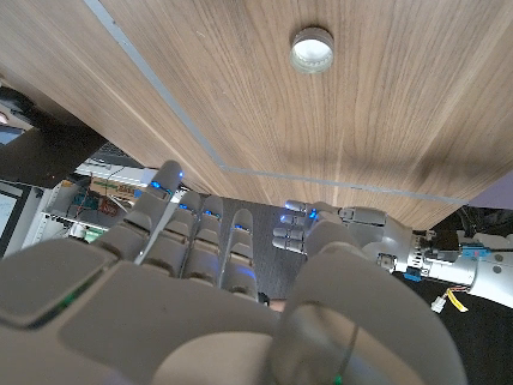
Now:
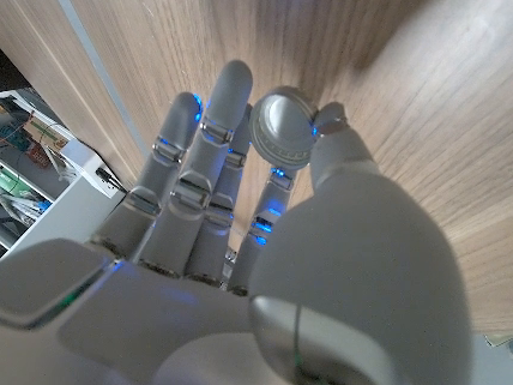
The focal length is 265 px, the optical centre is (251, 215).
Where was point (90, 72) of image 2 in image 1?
[158, 103]
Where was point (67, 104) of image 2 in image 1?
[139, 140]
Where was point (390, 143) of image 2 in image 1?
[393, 34]
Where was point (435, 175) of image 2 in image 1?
[434, 39]
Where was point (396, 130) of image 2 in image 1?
[393, 22]
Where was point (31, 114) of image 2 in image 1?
[91, 176]
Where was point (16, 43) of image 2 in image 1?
[97, 111]
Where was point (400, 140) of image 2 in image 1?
[399, 28]
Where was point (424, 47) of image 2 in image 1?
out of view
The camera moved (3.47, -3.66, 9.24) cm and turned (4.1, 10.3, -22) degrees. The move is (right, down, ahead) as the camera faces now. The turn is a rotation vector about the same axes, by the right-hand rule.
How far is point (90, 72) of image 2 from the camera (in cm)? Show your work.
Same point in image 1: (158, 103)
Lens distortion: small, but non-square pixels can throw off triangulation
Depth ≈ 30.2 cm
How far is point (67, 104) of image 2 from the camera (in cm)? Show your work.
Same point in image 1: (139, 140)
Lens distortion: small, but non-square pixels can throw off triangulation
Depth ≈ 44.2 cm
